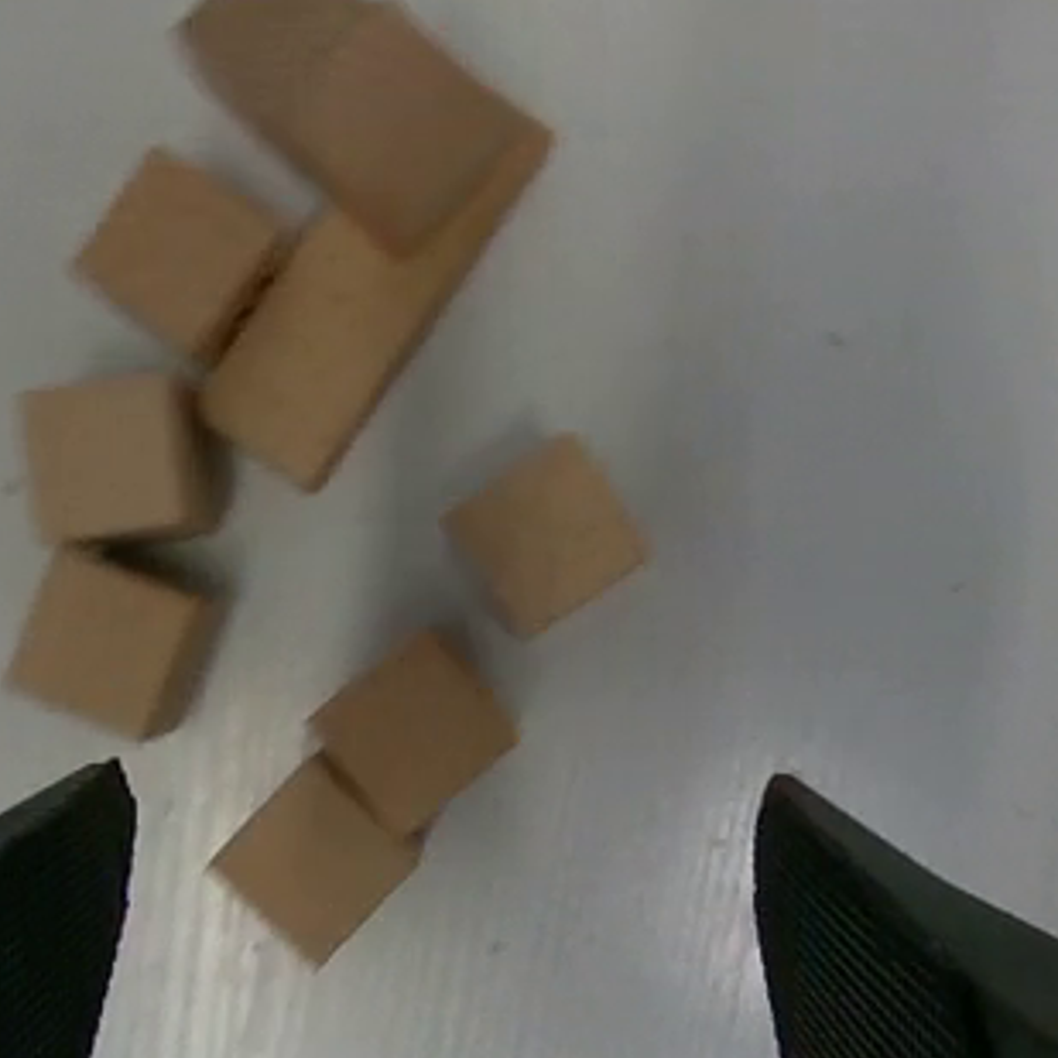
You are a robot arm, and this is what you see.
> Before I do anything, I need to know how wide the tan wood block at x=186, y=248 is. I need it in inches.
1.3 inches
> For this image, determine the depth of the tan wood block at x=186, y=248. I need it in inches.
10.1 inches
